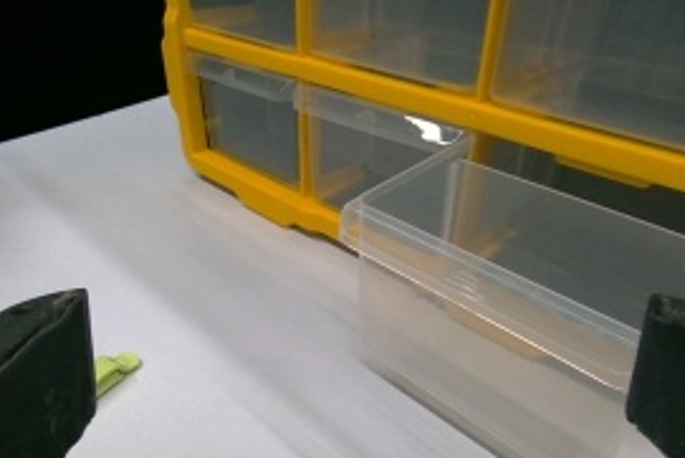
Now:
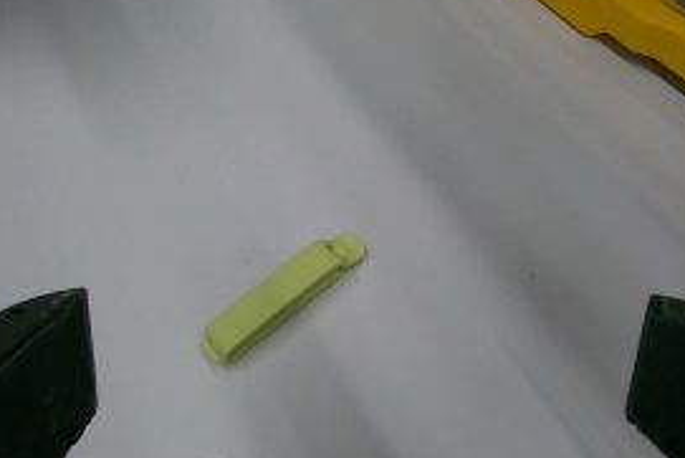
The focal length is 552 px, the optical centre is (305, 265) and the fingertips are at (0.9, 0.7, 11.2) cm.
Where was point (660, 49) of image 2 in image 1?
[321, 226]
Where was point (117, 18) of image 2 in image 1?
out of view
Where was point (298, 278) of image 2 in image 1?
[99, 375]
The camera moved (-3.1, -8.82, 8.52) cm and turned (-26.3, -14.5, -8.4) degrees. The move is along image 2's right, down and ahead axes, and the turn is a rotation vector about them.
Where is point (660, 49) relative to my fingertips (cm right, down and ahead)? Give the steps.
Match in image 1: (321, 226)
Lens distortion: small
With the camera's turn undone = (321, 226) rotated by (26.3, 14.5, 8.4) degrees = (510, -52)
Disparity in x = 510 - 660 = -150 px
Pixels from centre = 510 - 305 = 205 px
Depth = (focal length × move right - pixels from centre × move ahead) / disparity = (552 × (-3.1) - 205 × 8.52) / (-150) = (-1711.2 - 1746.6) / (-150) = -3457.8 / (-150) = 23.1 cm
Right of the camera ≈ 15.1 cm
Down from the camera ≈ -9.2 cm
From the fingertips = (right, down, depth) - fingertips = (15.1, -9.2, 23.1) - (0.9, 0.7, 11.2) = (14.2, -9.9, 11.9) cm
Between the fingers? no
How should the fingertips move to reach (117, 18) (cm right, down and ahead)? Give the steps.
Match in image 1: out of view, so can't triangulate
Estimated depth ≈ 29.4 cm
Right of the camera = (x - centre x) × depth / focal length = (117 - 305) × 29.4 / 552 = -10.0 cm
Down from the camera = (y - centre y) × depth / focal length = (18 - 265) × 29.4 / 552 = -13.2 cm
From the fingertips = (right, down, depth) - fingertips = (-10.0, -13.2, 29.4) - (0.9, 0.7, 11.2) = (-10.9, -13.9, 18.2) cm
Between the fingers? no
